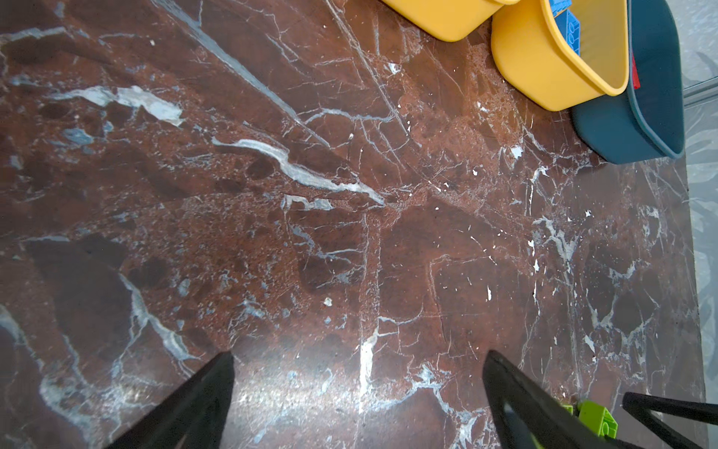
Given point [242, 95] and point [426, 335], the farther one from the lens is point [426, 335].
The camera depth at point [295, 271] is 0.171 metres.
Straight-line distance, point [295, 271] to point [343, 419]: 0.102 metres.
Relative to the camera, point [516, 176] sits at a depth of 0.287 metres.
The camera sees point [343, 419] at a depth of 0.175 metres.
